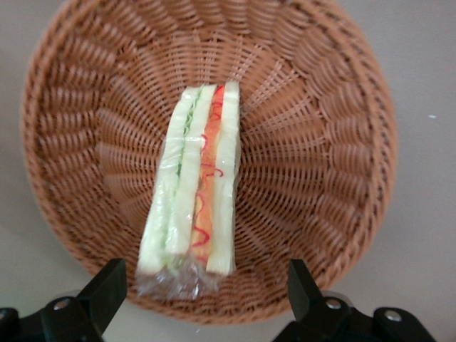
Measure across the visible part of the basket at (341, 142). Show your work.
Actual size ≈ 29.1 cm
Edges: (26, 162), (395, 162)
Size in the image = 395 - 26 = 369 px
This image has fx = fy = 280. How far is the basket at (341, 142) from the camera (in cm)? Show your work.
Depth = focal length × actual size / size in the image = 280 × 29.1 / 369 = 22.1 cm
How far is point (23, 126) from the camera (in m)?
0.224
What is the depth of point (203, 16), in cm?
21.2
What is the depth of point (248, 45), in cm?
22.1
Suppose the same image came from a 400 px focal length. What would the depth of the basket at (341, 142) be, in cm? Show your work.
Depth = focal length × actual size / size in the image = 400 × 29.1 / 369 = 31.5 cm
